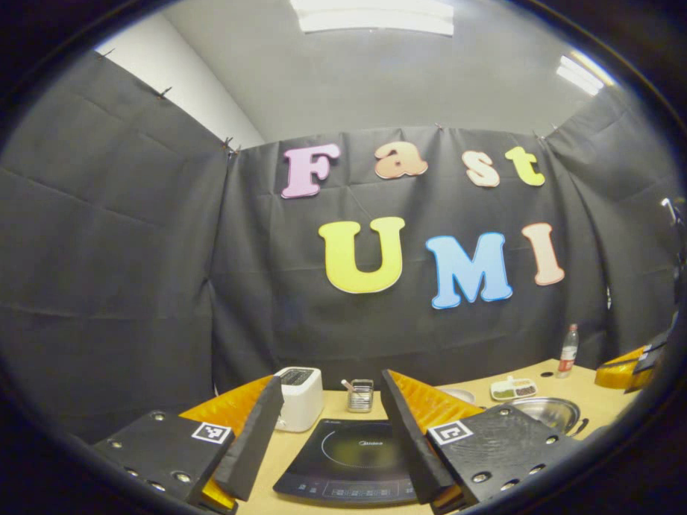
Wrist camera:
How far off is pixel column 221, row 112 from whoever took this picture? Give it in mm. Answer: 1606
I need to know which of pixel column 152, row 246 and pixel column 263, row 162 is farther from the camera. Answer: pixel column 263, row 162
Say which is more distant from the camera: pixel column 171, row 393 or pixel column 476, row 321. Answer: pixel column 476, row 321
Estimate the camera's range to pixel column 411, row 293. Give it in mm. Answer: 914
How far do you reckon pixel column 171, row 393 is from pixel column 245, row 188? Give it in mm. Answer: 1140
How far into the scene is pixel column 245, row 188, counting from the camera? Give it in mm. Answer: 1125
